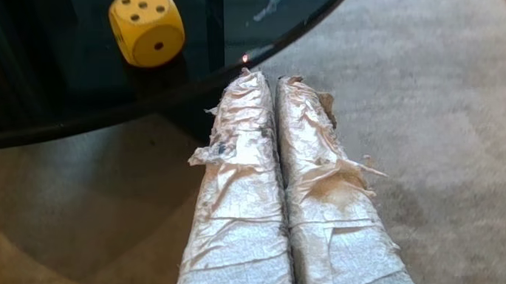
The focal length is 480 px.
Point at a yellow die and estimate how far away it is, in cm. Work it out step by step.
Position in the image: (142, 12)
Opposite edges: (115, 37), (180, 16)
Apparent size = √((180 - 115)² + (37 - 16)²) = 68 px
Physical size ≈ 5.6 cm
Distance = focal length × physical size / apparent size = 480 × 5.6 / 68 = 39.5 cm
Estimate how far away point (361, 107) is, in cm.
93.7
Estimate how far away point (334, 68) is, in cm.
99.9
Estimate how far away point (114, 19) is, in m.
0.392
